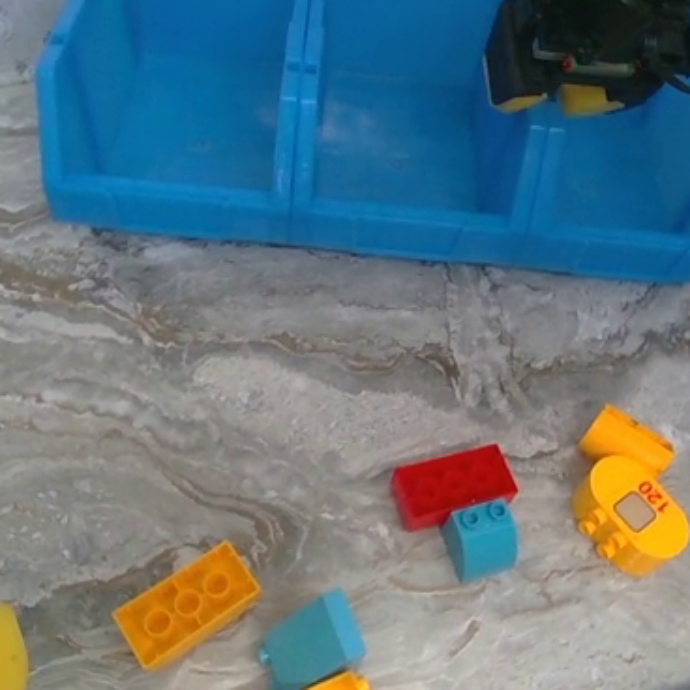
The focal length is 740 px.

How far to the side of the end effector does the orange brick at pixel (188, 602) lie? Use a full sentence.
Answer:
To be in line with the orange brick at pixel (188, 602), the fingertips should slide 9.2 centimeters to the left.
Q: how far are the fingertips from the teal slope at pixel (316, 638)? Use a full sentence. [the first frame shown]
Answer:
The teal slope at pixel (316, 638) sits 26.0 centimeters from the gripper's fingertips.
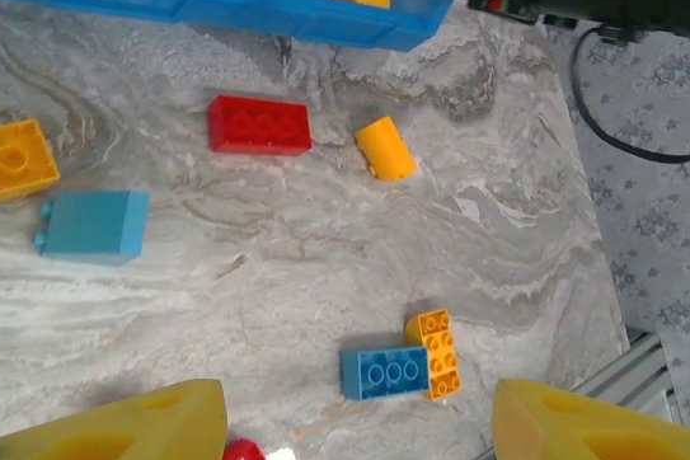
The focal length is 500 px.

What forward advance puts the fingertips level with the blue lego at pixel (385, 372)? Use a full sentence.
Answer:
The blue lego at pixel (385, 372) lies ahead of the gripper tips, along the gripper axis, by 19.5 centimeters.
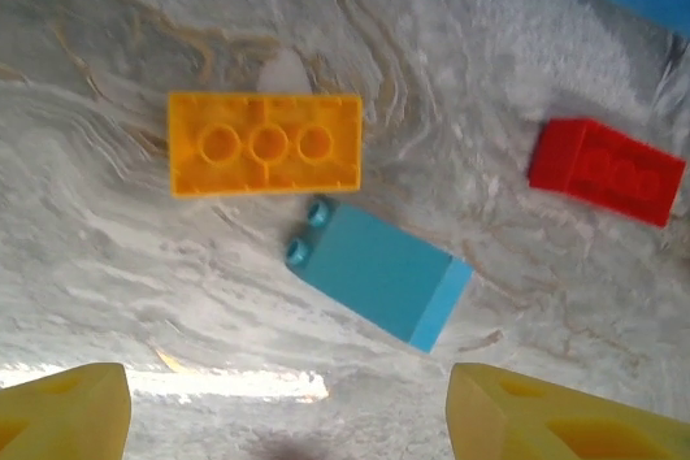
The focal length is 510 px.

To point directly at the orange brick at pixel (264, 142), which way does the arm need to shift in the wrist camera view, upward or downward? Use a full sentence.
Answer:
In my own camera frame, to point at the orange brick at pixel (264, 142) I have to go up.
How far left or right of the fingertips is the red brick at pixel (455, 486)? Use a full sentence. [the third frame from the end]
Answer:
The arm's lateral step to align the jaws with the red brick at pixel (455, 486) is 4.2 centimeters to the right.
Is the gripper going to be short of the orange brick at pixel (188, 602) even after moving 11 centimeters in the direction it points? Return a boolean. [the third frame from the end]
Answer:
True
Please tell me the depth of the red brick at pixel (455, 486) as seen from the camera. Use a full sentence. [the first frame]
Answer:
Along the camera's viewing axis, the red brick at pixel (455, 486) is 40.5 centimeters out.
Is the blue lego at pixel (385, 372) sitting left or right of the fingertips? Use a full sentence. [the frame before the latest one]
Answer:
Horizontally, the blue lego at pixel (385, 372) is offset from the gripper to the right.
